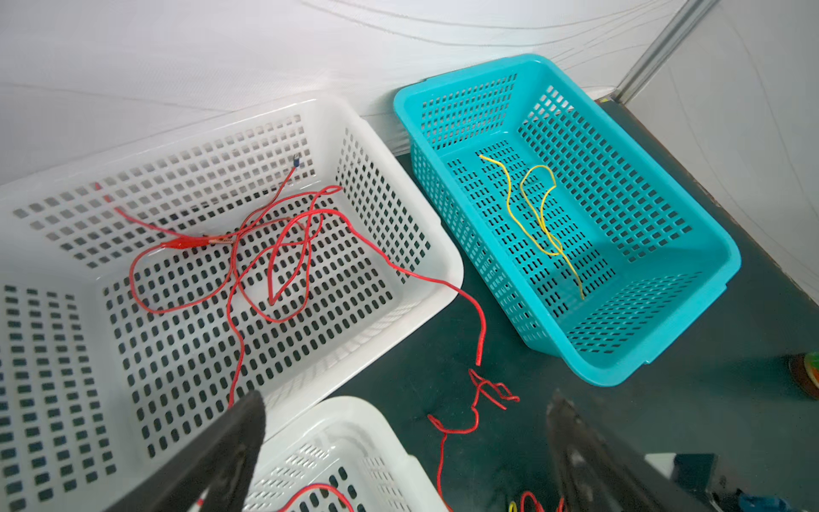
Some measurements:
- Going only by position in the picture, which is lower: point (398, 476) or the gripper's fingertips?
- Point (398, 476) is lower in the picture.
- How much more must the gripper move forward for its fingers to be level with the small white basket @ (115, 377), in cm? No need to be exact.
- The small white basket @ (115, 377) is 13 cm ahead.
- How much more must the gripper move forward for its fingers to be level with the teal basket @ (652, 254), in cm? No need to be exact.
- The teal basket @ (652, 254) is 26 cm ahead.
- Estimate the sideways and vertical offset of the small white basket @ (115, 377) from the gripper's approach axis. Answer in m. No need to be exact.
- To line the gripper up with the small white basket @ (115, 377) in its own frame, it should move 0.26 m to the left and 0.13 m down.
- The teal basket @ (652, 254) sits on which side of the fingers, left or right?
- Looks like right.
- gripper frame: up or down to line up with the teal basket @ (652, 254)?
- In the tool frame, pointing straight at the teal basket @ (652, 254) requires the gripper to move down.
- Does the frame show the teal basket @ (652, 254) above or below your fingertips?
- The teal basket @ (652, 254) appears above the fingertips in the frame.
